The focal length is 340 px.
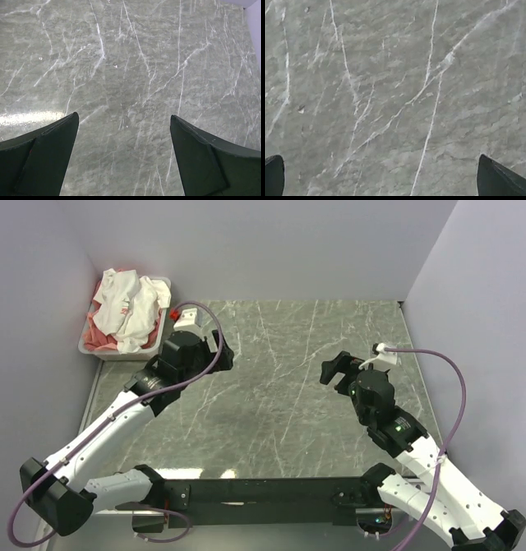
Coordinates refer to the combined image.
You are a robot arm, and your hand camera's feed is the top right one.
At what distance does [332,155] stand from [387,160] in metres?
0.085

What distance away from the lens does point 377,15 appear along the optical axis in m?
0.530

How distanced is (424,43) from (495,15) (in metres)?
0.098

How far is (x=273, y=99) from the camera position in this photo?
546 millimetres

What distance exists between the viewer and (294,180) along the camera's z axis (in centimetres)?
46.1

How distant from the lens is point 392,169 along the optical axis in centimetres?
40.8

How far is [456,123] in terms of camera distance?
40.0cm

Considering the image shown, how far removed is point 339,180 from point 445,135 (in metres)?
0.149

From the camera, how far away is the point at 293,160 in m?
0.477

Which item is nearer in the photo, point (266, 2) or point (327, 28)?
point (327, 28)

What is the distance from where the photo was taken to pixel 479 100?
401 millimetres

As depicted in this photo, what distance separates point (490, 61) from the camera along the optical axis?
418 mm

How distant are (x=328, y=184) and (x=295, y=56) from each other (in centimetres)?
23.9

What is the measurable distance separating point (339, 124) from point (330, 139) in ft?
0.081

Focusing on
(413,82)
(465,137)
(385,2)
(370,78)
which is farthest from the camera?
(385,2)

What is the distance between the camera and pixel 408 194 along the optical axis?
38.5 centimetres

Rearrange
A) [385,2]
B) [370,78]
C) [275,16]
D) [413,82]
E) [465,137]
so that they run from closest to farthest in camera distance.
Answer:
1. [465,137]
2. [413,82]
3. [370,78]
4. [385,2]
5. [275,16]

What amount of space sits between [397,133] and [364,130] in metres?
0.049

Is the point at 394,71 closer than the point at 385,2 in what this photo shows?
Yes

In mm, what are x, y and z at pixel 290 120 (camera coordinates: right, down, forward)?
(-161, 34, 512)

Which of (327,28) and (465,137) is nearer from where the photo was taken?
(465,137)

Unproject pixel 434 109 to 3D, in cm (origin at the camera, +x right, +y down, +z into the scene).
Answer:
(4.9, 1.4, 42.0)

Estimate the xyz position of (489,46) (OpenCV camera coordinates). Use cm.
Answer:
(11.7, -6.3, 42.7)
